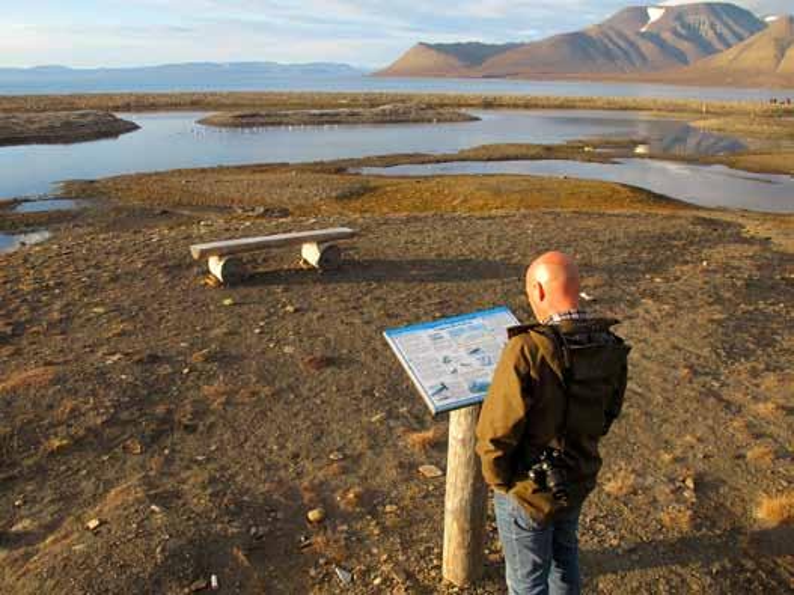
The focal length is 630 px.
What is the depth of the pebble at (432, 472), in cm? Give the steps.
Edge pixels: (417, 471), (442, 471)
Physical span ≈ 20.7 cm
Span in pixels = 442 - 417 = 25 px
Depth = focal length * physical span / span in pixels = 630 * 20.7 / 25 = 521.6 cm
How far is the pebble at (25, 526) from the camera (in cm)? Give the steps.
Edge pixels: (11, 529), (35, 522)
Physical span ≈ 17.8 cm
Span in pixels = sqrt((35 - 11)^2 + (529 - 522)^2) = 25 px
Depth = focal length * physical span / span in pixels = 630 * 17.8 / 25 = 448.6 cm
